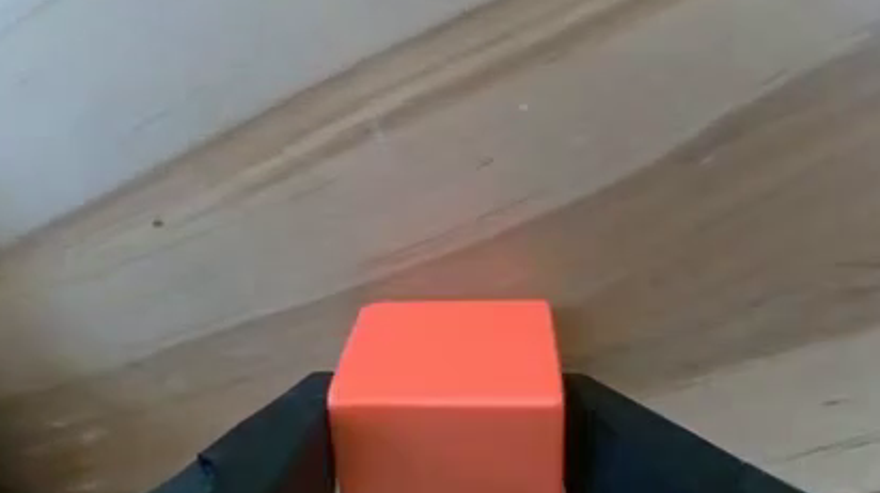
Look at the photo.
1. please estimate depth for the red cube near [451, 430]
3.5 inches
2. How far laterally do the gripper fingers have to travel to be aligned with the red cube near [451, 430]?
Left 0.1 inches
